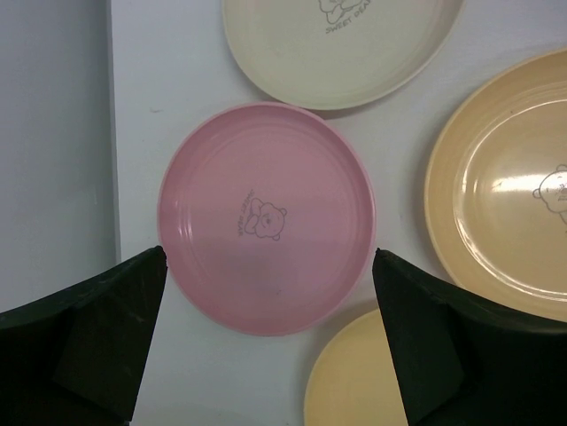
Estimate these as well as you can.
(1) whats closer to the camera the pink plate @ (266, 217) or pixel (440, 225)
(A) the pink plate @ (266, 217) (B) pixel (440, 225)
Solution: (B)
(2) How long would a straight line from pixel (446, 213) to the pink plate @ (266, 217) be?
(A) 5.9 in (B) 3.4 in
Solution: (A)
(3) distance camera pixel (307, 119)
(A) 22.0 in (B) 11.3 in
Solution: (B)
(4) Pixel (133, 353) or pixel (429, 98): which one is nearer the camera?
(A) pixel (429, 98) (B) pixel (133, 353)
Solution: (B)
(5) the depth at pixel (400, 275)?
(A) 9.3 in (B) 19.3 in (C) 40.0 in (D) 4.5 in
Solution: (D)
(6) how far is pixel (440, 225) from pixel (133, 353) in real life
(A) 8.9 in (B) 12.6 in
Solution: (A)
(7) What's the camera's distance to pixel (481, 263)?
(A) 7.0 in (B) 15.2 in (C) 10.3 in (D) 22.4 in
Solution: (C)
